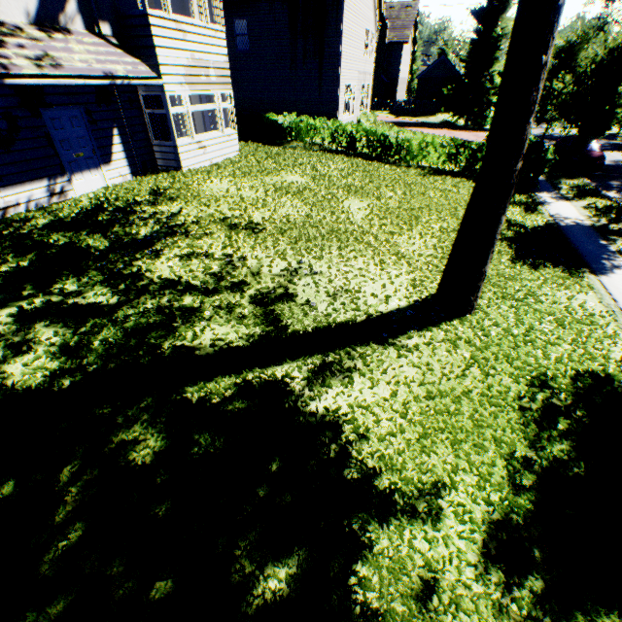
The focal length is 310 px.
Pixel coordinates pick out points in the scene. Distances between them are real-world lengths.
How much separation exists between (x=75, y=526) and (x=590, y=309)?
32.7ft

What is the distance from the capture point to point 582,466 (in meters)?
4.08

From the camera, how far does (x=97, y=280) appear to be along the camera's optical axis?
584 centimetres

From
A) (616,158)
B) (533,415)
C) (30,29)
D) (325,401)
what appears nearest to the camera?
(325,401)

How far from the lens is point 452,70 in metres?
38.1

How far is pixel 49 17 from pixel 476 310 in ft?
41.9

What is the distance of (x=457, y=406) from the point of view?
4.57m

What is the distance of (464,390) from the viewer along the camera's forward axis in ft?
16.0

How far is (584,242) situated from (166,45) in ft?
49.4

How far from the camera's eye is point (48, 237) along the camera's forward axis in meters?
7.15

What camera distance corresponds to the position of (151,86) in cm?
955

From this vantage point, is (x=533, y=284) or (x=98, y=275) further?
(x=533, y=284)

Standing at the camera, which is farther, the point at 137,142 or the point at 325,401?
the point at 137,142

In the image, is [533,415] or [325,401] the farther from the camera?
[533,415]

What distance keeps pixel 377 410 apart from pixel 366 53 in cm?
2870

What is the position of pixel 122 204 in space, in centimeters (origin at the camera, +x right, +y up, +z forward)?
(-533, 302, 881)

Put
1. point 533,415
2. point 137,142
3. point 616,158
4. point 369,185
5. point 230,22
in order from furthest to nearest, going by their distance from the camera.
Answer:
point 616,158
point 230,22
point 369,185
point 137,142
point 533,415

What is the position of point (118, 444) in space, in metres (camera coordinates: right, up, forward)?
(-2.16, -1.49, 3.47)

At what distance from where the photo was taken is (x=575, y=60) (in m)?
19.5

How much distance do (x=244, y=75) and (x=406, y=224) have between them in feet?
61.2

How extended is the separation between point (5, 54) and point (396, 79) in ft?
149

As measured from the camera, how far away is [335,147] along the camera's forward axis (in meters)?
18.2

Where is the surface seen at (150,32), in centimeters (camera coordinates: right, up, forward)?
(-491, 851, 950)
